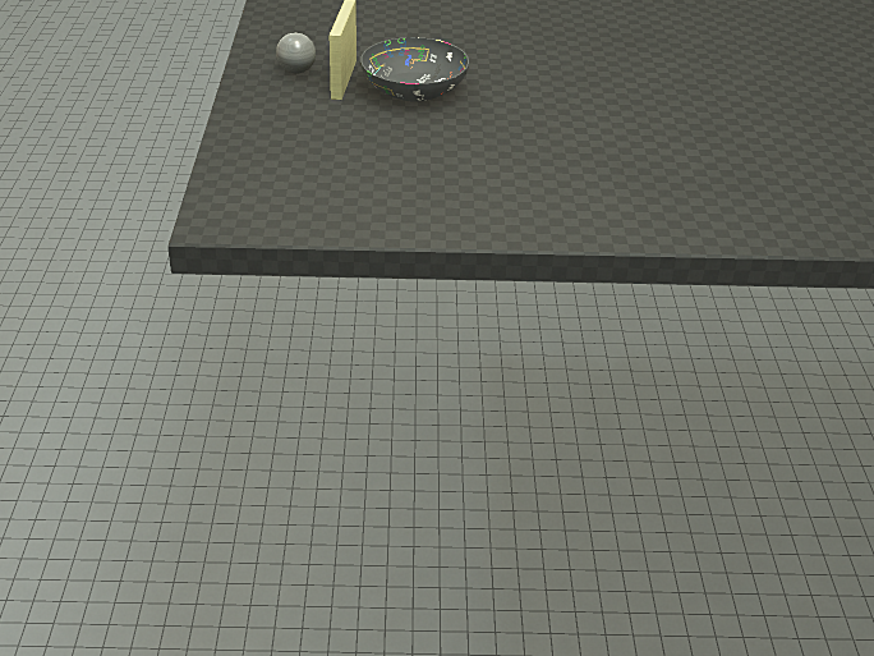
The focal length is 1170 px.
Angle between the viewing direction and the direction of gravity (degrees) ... 52
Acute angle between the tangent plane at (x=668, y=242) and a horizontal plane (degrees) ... 0
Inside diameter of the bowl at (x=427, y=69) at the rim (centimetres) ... 10
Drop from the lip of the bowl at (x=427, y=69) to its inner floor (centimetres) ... 3
